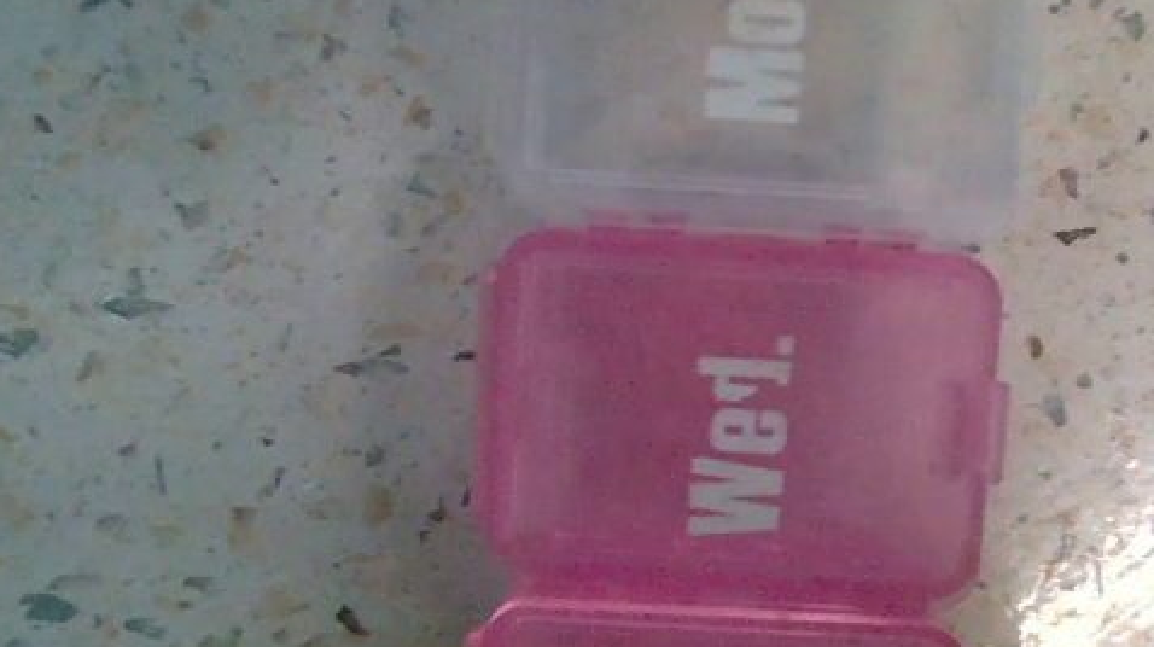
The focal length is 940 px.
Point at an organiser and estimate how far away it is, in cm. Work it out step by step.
Pixel: (744, 397)
Edges: (481, 382), (1002, 407)
Size in the image = √((1002 - 481)² + (407 - 382)²) = 522 px
Actual size ≈ 4.3 cm
Depth = focal length · actual size / size in the image = 940 · 4.3 / 522 = 7.7 cm
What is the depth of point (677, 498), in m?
0.08
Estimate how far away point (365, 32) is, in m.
0.09
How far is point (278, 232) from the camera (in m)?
0.09
